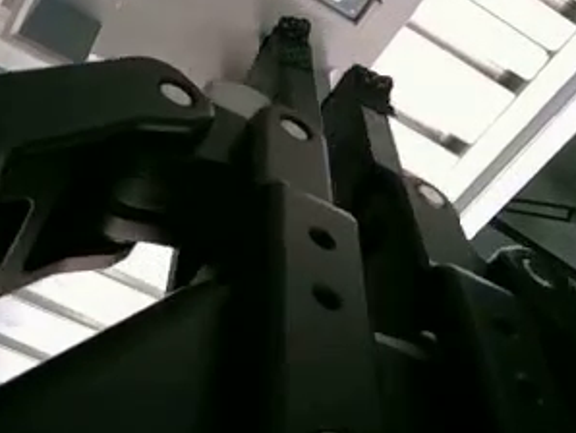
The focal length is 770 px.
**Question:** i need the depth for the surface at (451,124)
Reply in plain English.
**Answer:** About 35.8 cm from the camera.

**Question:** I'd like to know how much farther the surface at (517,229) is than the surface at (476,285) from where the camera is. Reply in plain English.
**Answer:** 126.2 cm behind.

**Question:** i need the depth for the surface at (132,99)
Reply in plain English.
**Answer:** Around 10.4 cm.

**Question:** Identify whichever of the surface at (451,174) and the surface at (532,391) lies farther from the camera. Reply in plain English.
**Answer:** It would be the surface at (451,174).

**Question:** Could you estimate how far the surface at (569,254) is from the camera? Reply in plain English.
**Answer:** About 139.7 cm.

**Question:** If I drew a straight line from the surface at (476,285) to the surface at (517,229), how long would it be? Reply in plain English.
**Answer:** Around 131.7 cm.

